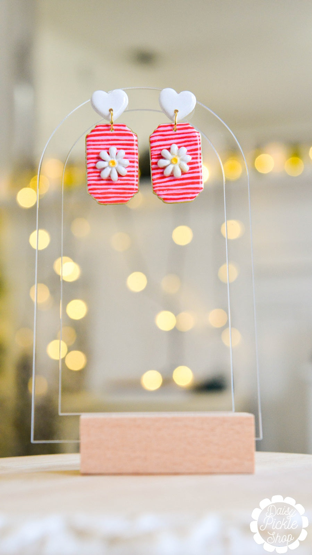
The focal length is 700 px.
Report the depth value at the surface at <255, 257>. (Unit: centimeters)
approximately 34.2 cm
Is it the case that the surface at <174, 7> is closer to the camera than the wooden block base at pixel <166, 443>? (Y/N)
N
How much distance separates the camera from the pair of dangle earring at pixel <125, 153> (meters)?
approximately 0.281 m
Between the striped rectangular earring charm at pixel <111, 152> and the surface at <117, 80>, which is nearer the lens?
the striped rectangular earring charm at pixel <111, 152>
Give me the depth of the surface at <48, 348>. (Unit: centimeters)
approximately 34.2 cm
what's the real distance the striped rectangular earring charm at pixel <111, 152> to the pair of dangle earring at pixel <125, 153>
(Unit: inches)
approximately 0.2 in
